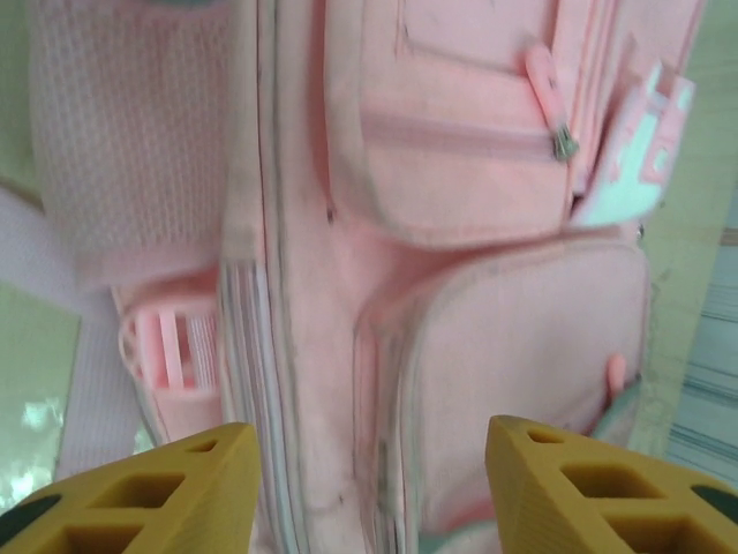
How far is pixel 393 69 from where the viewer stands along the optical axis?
12.6cm

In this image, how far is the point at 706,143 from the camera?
50.6 centimetres

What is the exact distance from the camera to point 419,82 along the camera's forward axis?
131mm

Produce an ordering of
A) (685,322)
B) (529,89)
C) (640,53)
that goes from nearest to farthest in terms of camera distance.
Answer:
(529,89)
(640,53)
(685,322)

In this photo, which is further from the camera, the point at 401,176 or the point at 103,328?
the point at 103,328

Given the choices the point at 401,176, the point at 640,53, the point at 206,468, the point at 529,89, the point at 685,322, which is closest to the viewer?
the point at 206,468

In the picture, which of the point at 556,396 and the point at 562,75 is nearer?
the point at 562,75

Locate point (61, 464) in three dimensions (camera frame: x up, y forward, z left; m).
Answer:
(-0.072, 0.168, 0.114)

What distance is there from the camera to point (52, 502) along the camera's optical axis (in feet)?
0.21

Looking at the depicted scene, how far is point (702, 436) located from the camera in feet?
2.08

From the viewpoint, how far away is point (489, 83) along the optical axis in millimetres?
147

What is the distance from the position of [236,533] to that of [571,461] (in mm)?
60

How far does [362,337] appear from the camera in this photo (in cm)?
14.7

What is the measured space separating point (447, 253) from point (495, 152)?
3.8 cm

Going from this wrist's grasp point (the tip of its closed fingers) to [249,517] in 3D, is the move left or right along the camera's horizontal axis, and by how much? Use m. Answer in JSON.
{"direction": "left", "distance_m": 0.024}

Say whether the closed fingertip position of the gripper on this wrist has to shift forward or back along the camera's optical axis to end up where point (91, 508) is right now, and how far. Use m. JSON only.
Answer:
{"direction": "back", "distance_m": 0.032}

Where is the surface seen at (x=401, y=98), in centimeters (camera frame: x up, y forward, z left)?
(5.0, 12.9, -1.1)

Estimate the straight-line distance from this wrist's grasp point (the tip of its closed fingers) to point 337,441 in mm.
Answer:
62

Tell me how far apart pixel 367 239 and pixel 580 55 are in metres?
0.11

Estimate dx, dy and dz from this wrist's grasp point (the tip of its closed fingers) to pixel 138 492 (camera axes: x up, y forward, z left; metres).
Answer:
(-0.002, -0.021, 0.038)

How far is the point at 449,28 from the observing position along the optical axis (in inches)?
5.34

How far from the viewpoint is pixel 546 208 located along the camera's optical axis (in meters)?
0.17

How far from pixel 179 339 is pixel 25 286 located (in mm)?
62

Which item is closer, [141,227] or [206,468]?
[206,468]

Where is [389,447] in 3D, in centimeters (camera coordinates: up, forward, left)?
(-5.5, 14.4, -0.8)

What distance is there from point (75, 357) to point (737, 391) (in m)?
0.78

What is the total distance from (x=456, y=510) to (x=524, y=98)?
151 millimetres
